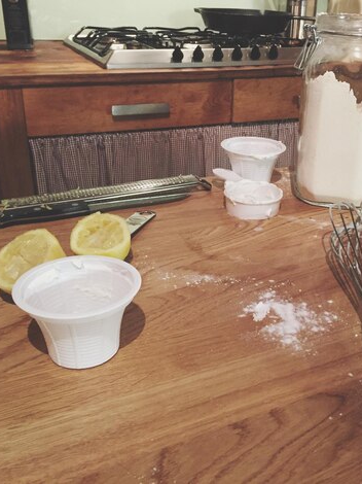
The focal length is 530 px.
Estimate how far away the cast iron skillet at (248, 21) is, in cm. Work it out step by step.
Opposite edges: (195, 12), (289, 15)
Actual size: about 31.7 cm
Size in the image = sqrt((289 - 195)^2 + (15 - 12)^2) = 94 px
Distance = focal length * actual size / size in the image = 530 * 31.7 / 94 = 178.7 cm
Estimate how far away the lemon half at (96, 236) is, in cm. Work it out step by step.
Opposite edges: (69, 236), (131, 236)
Actual size: about 8.2 cm
Size in the image = 131 - 69 = 62 px
Distance = focal length * actual size / size in the image = 530 * 8.2 / 62 = 70.1 cm
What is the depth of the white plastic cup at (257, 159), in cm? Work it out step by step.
Opposite edges: (221, 147), (286, 147)
Actual size: about 11.4 cm
Size in the image = 286 - 221 = 65 px
Distance = focal length * actual size / size in the image = 530 * 11.4 / 65 = 93.0 cm
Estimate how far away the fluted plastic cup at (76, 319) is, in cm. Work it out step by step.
Opposite edges: (12, 290), (139, 290)
Actual size: about 13.0 cm
Size in the image = 139 - 12 = 127 px
Distance = focal length * actual size / size in the image = 530 * 13.0 / 127 = 54.3 cm
